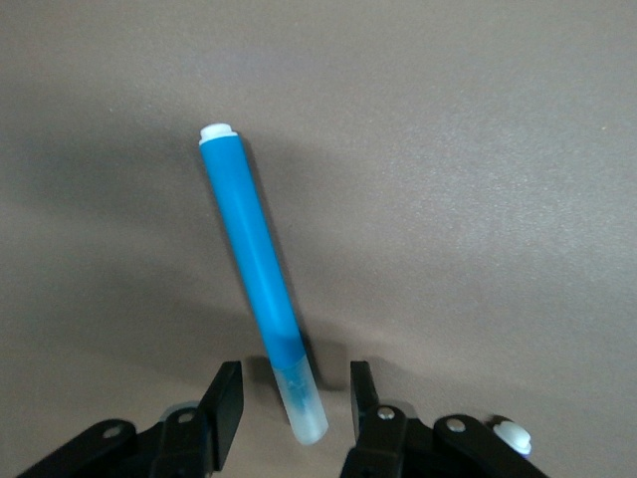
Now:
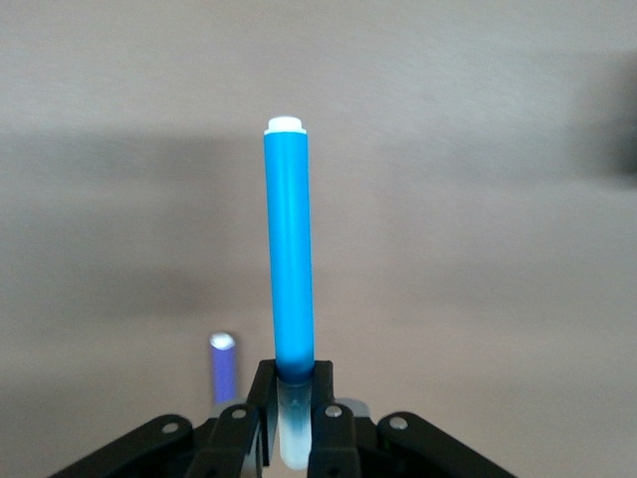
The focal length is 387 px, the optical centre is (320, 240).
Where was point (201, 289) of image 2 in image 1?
[518, 343]
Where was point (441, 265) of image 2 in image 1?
out of view
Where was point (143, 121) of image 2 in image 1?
[574, 48]
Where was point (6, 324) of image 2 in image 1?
[189, 285]
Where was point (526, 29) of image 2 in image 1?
out of view
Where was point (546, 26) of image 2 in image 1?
out of view
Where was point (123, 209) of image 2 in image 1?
[469, 172]
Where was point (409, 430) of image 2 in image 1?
on the gripper
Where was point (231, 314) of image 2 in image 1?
[542, 399]
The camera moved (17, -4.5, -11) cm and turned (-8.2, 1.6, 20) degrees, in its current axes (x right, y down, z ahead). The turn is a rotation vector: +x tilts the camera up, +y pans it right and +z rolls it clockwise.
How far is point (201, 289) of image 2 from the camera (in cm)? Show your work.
Same point in image 1: (518, 343)
Lens distortion: small
Corrected for the turn = (518, 343) rotated by (8.2, -1.6, -20) degrees = (515, 216)
Shift in x = 515 - 201 = 314 px
Pixels from centre = 515 - 320 = 195 px
Depth = (focal length · move right - pixels from centre · move ahead) / shift = (387 · 17 - 195 · (-11)) / 314 = (6579 - (-2145)) / 314 = 8724 / 314 = 27.8 cm
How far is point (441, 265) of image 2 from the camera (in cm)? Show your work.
Same point in image 1: out of view, so can't triangulate
Depth by eye ≈ 28.5 cm
